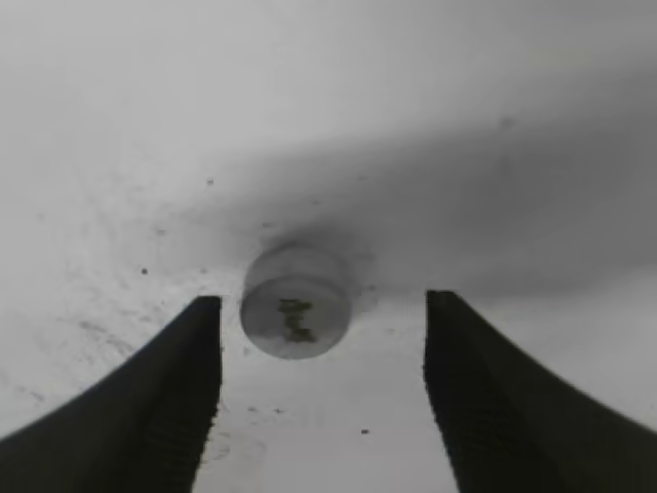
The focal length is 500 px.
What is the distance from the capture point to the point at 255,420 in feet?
0.529

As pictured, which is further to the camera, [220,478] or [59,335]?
[220,478]

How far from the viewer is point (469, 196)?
4.70 inches

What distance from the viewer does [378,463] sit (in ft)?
0.561

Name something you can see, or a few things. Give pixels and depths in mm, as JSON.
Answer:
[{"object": "cap", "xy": [296, 312], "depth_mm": 124}]

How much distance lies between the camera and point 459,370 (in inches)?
3.34

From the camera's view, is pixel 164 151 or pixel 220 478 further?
pixel 220 478

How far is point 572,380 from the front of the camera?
15.0 cm

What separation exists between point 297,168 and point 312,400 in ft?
0.255

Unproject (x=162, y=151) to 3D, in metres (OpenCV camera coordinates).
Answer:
(-0.038, -0.017, 0.115)

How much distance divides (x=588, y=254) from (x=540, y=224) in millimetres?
16

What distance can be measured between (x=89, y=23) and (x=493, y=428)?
0.103 meters

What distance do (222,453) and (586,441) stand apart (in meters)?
0.065

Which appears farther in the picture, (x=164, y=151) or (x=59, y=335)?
(x=59, y=335)

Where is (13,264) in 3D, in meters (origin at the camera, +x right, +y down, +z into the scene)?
(-0.082, 0.010, 0.132)

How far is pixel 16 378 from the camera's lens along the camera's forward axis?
0.153 meters

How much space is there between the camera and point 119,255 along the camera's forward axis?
0.130 meters

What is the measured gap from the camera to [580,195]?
0.390ft
